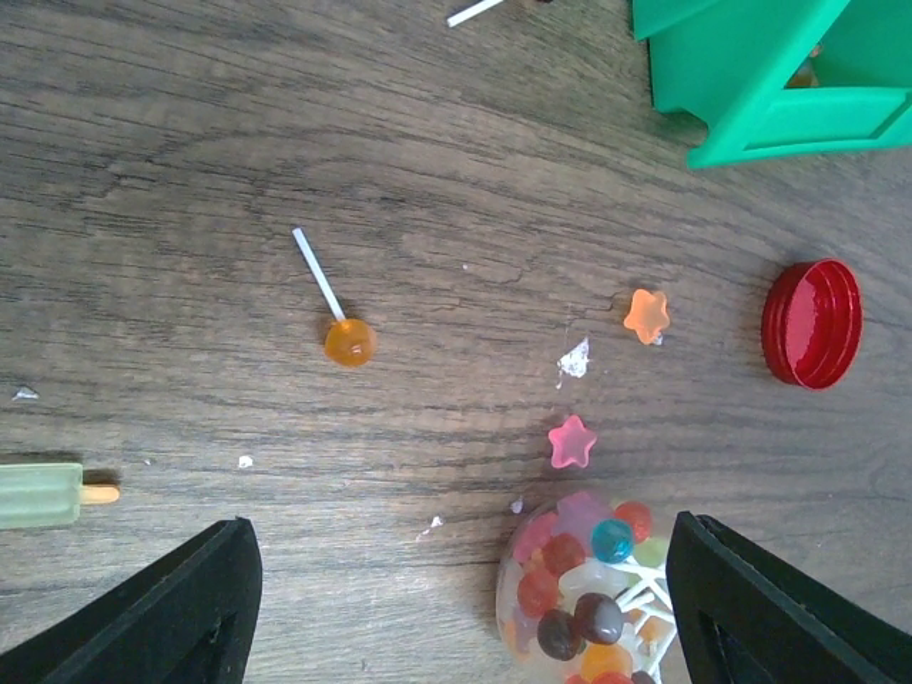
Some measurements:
<question>Putting the pink star at (572, 441) and the green ice-pop sweet in a lunchbox without changing their sideways order in the image, on which side does the pink star at (572, 441) end up: right or left?</question>
<answer>right</answer>
<question>Dragging both straight at the camera, does the green ice-pop sweet reach it after the pink star at (572, 441)?</question>
<answer>no</answer>
<question>If someone at the camera is told to take the rightmost of the two, which do they pick, the orange star at (647, 319) or the green ice-pop sweet?</question>
<answer>the orange star</answer>
<question>Scanning this photo from bottom to top, which do you reach first, the green ice-pop sweet or the orange lollipop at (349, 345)?</question>
<answer>the green ice-pop sweet</answer>
<question>Flicking between left and right images of a stereo camera here, which would appear to jump less: the green ice-pop sweet or the pink star at (572, 441)?</question>
<answer>the pink star</answer>
<question>Suppose the picture is reflected across a vertical line. Would the pink star at (572, 441) then sit to the right or left of the orange lollipop?</question>
<answer>left</answer>
